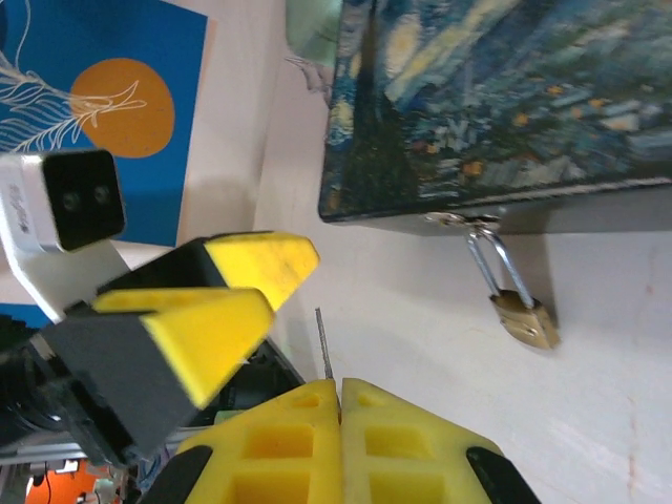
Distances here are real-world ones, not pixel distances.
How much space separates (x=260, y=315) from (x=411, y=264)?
198mm

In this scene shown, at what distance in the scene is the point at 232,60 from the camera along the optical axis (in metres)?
0.752

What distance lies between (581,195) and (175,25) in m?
0.772

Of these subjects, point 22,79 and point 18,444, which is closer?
point 18,444

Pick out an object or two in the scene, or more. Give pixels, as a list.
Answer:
- key [323, 347]

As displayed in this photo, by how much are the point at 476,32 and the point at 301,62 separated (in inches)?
20.35

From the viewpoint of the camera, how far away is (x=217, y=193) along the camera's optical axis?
30.78 inches

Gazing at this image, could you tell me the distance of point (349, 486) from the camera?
0.183ft

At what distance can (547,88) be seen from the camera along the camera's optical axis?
12.8 centimetres

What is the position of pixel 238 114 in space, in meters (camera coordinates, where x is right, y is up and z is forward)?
(-0.177, 0.255, 0.774)

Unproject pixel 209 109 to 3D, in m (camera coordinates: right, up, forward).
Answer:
(-0.225, 0.257, 0.749)

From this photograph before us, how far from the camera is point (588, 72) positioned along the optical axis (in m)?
0.116

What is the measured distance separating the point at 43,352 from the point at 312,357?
33.2 centimetres

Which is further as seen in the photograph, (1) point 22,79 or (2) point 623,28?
(1) point 22,79

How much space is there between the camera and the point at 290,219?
589 mm

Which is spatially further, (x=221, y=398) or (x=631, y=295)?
(x=221, y=398)

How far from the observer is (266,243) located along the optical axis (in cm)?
21.5

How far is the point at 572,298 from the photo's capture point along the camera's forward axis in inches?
7.93
